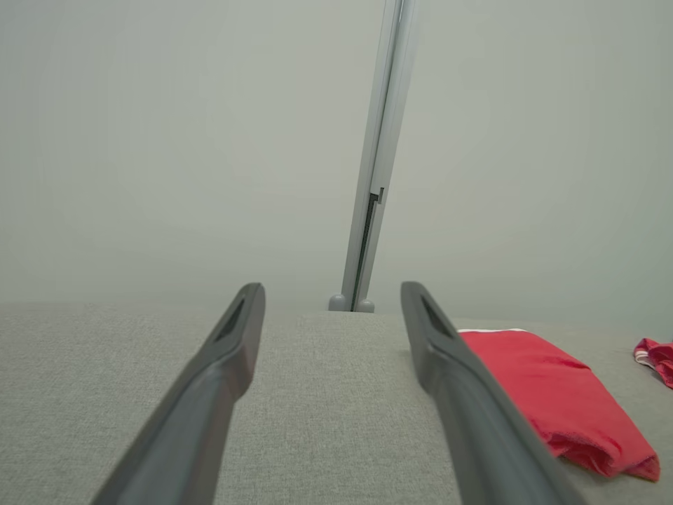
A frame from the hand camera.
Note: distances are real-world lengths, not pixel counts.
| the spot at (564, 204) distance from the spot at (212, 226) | 79.4 cm |
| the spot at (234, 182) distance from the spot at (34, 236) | 41.8 cm |
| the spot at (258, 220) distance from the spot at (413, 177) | 33.9 cm |
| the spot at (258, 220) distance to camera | 73.8 cm |
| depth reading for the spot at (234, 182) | 70.5 cm |
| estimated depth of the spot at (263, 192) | 71.9 cm |
